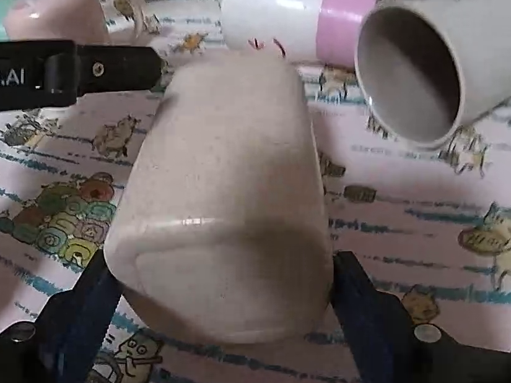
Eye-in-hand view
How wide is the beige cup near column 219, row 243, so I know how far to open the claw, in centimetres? It measures about 6.1 cm.
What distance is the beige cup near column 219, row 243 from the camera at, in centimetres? I'd estimate 9.5 cm.
